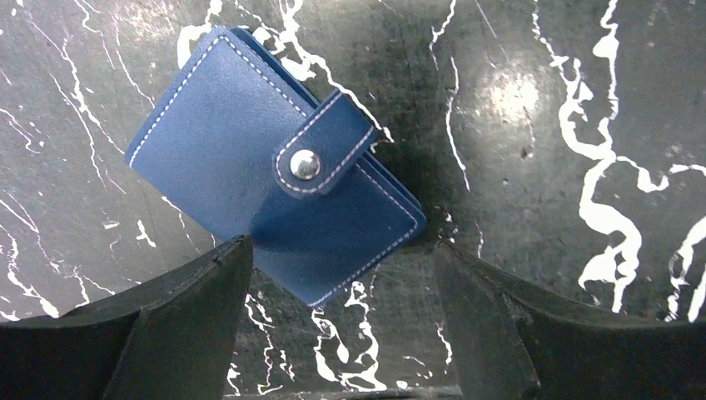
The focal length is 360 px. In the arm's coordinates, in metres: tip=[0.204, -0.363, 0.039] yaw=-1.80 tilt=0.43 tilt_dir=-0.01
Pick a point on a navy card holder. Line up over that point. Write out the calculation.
Navy card holder: at (250, 158)
Where the gripper would land: (340, 246)
Gap right in the picture ≈ -0.033 m
Gap up in the picture ≈ 0.037 m
Picture right, in the arm's axes = (cos(yaw), sin(yaw)) = (cos(-1.80), sin(-1.80)) = (-0.227, -0.974)
Picture up, in the arm's axes = (-sin(yaw), cos(yaw)) = (0.974, -0.227)
Move = gap right × picture right + gap up × picture up = -0.033 × (-0.227, -0.974) + 0.037 × (0.974, -0.227) = (0.044, 0.024) m
Target = tip + move = (0.204, -0.363) + (0.044, 0.024) = (0.248, -0.339) m
Distance to move = √(0.044² + 0.024²) = 0.050 m
Lined up before moving (within 0.02 m)? 0.050 ≥ 0.02, so no
